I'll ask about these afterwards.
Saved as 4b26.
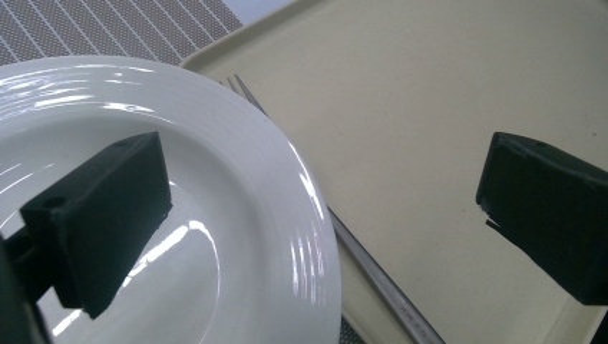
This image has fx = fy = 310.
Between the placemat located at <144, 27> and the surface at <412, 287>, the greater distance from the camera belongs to the placemat located at <144, 27>.
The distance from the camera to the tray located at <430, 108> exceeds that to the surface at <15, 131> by 2.8 in.
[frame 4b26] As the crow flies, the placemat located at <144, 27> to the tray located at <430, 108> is 7.8 in.
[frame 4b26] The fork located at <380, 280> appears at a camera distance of 6.6 in.
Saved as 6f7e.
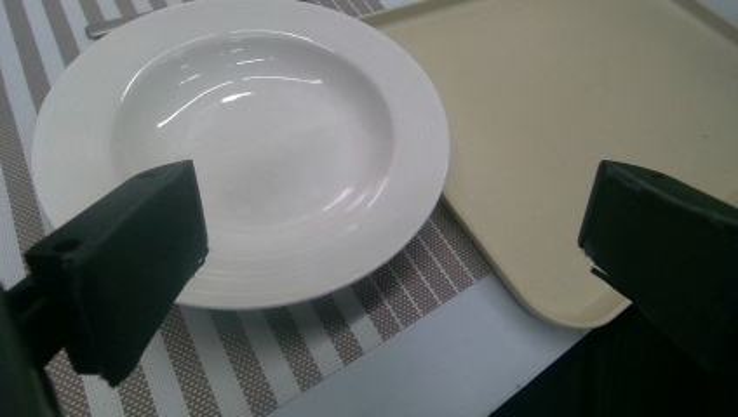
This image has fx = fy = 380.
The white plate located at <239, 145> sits 8.9 in from the camera.
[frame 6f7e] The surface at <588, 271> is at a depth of 8.7 in.
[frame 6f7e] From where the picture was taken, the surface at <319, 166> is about 8.9 in away.
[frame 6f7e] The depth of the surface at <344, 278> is 6.7 in.
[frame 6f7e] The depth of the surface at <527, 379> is 7.5 in.
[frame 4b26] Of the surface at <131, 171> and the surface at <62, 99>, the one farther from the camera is the surface at <62, 99>.
